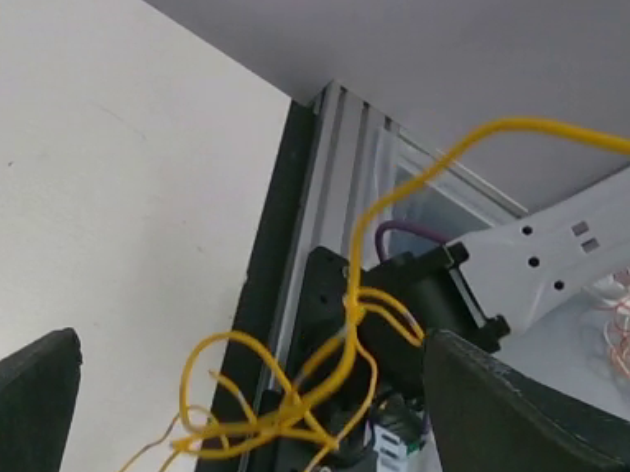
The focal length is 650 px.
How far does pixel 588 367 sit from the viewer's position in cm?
71.1

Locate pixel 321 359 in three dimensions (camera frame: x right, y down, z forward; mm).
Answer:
(4, 85, 444)

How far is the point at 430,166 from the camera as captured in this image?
70.0 centimetres

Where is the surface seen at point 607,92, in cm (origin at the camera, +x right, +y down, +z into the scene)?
(27.6, -13.5, 64.5)

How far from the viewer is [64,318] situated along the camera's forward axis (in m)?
0.381

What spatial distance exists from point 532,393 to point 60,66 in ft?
1.493

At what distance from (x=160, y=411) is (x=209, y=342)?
0.063 meters

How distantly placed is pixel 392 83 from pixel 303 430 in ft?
1.235

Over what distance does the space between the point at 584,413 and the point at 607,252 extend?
291 mm

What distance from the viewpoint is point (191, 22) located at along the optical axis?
62.9 cm

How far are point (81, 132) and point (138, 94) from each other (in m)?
0.069

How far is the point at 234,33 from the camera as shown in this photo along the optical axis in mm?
636

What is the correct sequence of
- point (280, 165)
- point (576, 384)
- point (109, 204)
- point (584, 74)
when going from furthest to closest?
point (576, 384) → point (584, 74) → point (280, 165) → point (109, 204)

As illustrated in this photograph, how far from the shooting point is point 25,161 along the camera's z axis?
41.5 cm

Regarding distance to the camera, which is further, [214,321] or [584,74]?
[584,74]

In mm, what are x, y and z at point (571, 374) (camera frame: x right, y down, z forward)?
(264, 144, 686)

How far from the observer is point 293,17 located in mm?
618

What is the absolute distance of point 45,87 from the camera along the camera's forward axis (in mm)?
453

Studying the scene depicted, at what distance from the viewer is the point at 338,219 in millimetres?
576

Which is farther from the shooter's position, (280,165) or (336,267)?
(280,165)

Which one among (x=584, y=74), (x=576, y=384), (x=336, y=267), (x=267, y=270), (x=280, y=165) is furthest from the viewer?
(x=576, y=384)

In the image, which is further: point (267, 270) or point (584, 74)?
point (584, 74)
